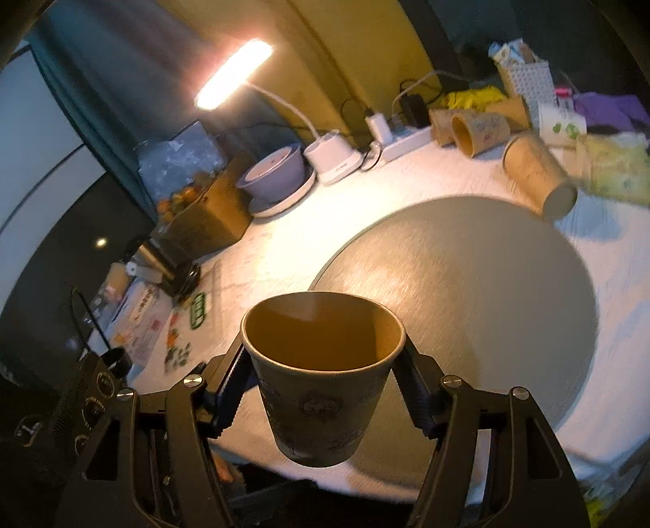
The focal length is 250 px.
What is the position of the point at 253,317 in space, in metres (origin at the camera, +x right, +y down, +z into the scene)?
(-0.032, 0.024, 0.111)

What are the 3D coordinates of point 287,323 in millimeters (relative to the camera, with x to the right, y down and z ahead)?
(-18, 31, 130)

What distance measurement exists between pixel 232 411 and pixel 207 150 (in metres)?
0.612

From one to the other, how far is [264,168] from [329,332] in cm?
51.1

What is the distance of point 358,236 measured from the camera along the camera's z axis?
0.334 metres

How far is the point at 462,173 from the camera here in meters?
0.307

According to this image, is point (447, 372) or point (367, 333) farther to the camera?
point (447, 372)

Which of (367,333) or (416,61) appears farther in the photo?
(416,61)

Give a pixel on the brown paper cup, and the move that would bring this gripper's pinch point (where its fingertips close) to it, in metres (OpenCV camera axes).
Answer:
(321, 390), offset (-0.001, 0.007, -0.050)

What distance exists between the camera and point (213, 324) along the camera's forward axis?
374 millimetres

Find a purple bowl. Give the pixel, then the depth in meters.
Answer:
[276,171], 0.457 meters

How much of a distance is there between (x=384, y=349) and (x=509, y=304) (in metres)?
0.138

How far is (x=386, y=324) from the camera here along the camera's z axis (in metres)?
0.114

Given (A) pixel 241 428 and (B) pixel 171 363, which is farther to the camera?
(B) pixel 171 363

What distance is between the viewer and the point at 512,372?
0.130 m

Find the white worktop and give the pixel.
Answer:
(609,325)

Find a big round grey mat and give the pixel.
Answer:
(487, 276)

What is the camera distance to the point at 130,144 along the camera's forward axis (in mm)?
502

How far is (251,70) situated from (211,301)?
40.5cm

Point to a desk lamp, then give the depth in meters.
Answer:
(233,73), 0.286 meters

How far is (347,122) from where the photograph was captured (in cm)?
46.9

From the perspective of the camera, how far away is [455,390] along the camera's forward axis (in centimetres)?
6.8
